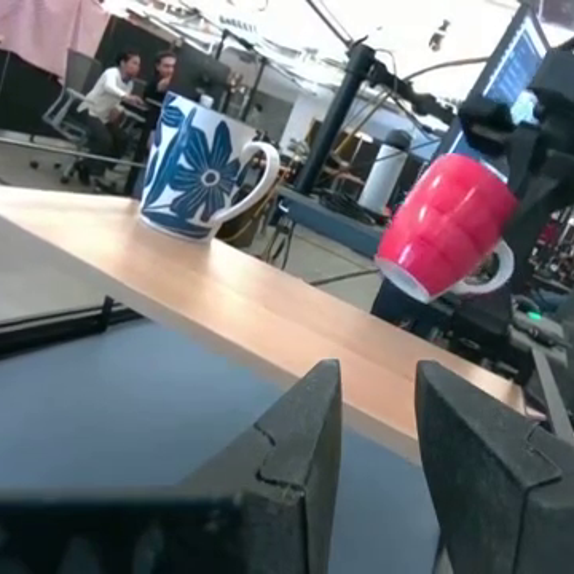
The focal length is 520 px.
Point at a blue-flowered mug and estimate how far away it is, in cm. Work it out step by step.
Position in the image: (206, 145)
Opposite edges: (150, 156), (264, 194)
Apparent size = sqrt((264 - 150)^2 + (194 - 156)^2) = 120 px
True size: about 9.9 cm
Distance from the camera = focal length * true size / apparent size = 520 * 9.9 / 120 = 42.9 cm
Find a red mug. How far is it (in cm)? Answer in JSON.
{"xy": [444, 233], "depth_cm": 40.9}
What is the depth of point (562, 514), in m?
0.053
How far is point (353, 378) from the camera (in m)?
0.296
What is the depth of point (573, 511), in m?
0.051
